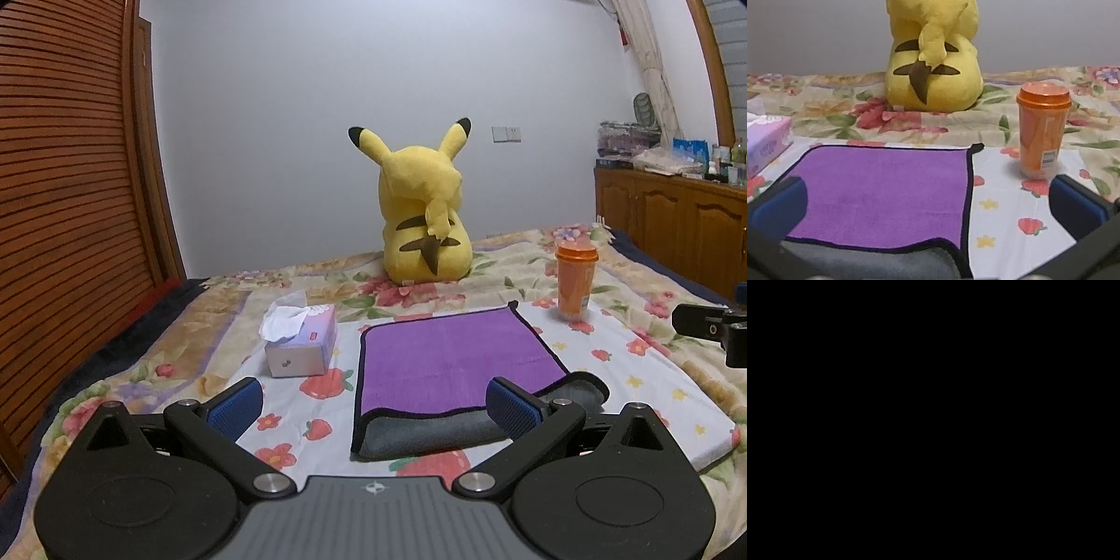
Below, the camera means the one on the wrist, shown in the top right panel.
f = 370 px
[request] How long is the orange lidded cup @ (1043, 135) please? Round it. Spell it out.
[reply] fifteen centimetres
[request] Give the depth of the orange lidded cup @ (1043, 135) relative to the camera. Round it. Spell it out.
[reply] fifty centimetres
